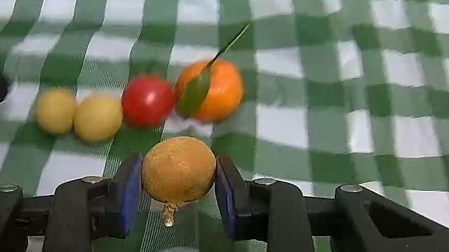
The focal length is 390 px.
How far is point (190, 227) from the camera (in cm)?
16.5
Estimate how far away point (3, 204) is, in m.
0.081
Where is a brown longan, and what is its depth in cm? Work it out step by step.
Position in the image: (179, 170)
Opposite edges: (150, 196), (207, 145)
Span in pixels = √((207 − 150)² + (196 − 145)²) = 76 px
Physical span ≈ 2.8 cm
Depth = focal length × physical span / span in pixels = 390 × 2.8 / 76 = 14.4 cm
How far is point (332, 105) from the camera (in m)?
0.243
